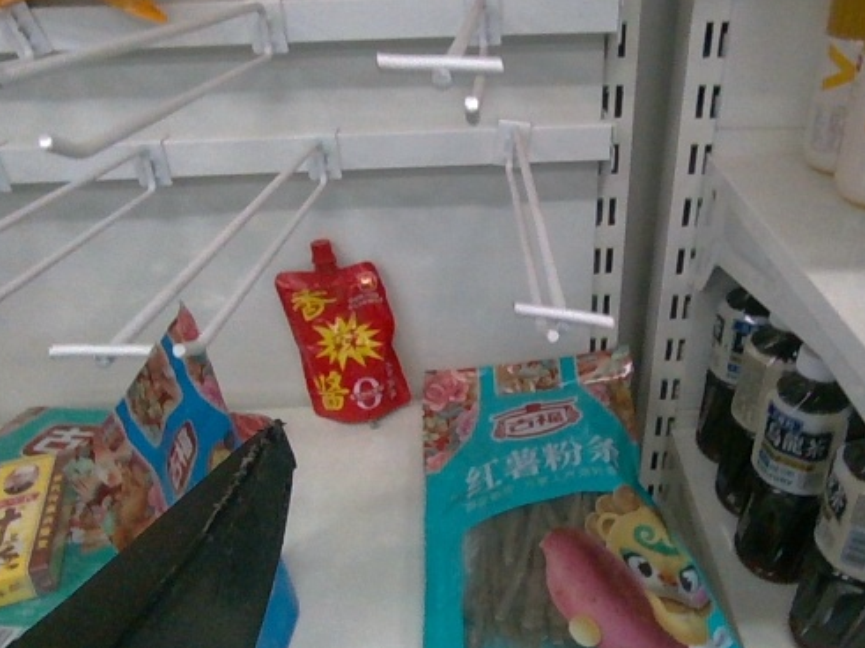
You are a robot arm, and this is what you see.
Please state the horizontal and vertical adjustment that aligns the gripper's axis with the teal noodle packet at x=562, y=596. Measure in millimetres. Move 23 mm right and 318 mm down.
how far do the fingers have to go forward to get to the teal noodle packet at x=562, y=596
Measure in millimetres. I'd say 213 mm.
